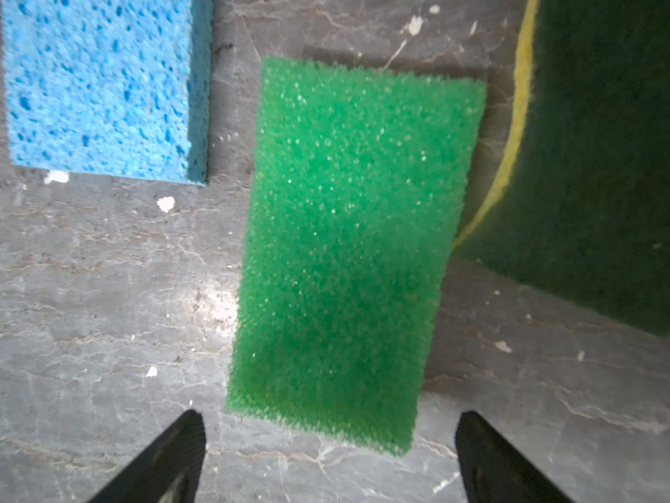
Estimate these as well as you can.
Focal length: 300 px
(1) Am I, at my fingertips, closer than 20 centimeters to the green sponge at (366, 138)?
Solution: Yes.
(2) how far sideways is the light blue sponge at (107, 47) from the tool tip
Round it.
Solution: Maybe 0.08 meters to the left.
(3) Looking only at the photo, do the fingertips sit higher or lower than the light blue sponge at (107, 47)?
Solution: The fingertips are lower in the photo.
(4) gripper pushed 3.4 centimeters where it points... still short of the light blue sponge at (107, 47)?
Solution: Yes.
